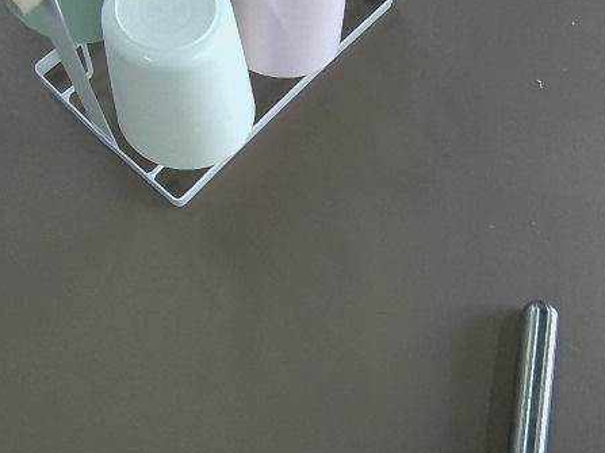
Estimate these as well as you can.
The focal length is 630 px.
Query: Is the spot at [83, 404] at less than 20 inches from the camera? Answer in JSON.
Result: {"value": true}
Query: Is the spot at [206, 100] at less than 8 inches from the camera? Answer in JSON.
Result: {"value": false}
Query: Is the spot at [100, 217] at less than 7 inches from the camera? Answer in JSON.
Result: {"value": false}
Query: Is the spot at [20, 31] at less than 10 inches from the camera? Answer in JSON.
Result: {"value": false}
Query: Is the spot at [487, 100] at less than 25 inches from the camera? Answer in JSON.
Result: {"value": true}
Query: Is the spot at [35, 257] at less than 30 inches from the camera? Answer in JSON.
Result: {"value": true}
